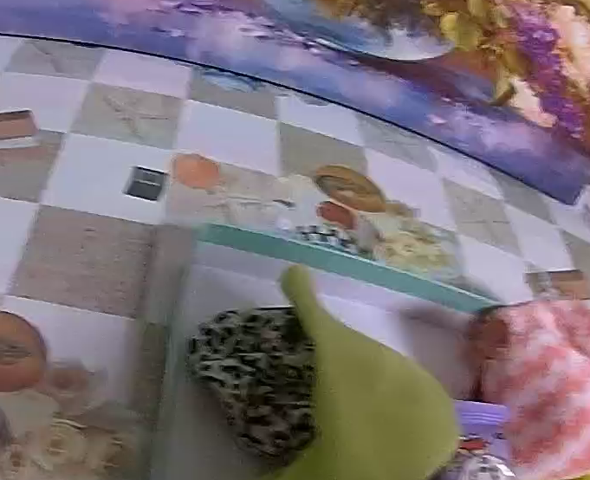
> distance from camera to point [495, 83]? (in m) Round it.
0.43 m
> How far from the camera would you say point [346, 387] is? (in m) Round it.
0.18 m
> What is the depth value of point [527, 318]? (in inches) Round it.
11 in
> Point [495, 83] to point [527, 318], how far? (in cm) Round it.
23 cm
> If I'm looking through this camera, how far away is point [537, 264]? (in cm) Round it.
40 cm
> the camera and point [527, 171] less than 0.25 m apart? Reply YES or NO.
NO
